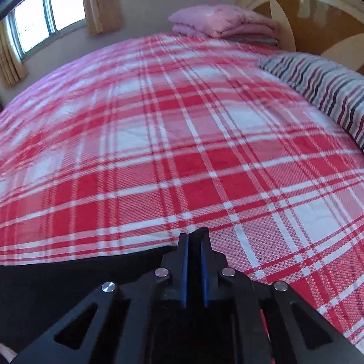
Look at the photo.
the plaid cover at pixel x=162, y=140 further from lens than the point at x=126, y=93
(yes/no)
No.
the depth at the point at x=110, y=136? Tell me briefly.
23.2 cm.
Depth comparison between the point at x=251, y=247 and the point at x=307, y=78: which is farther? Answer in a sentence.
The point at x=307, y=78 is the farther one.
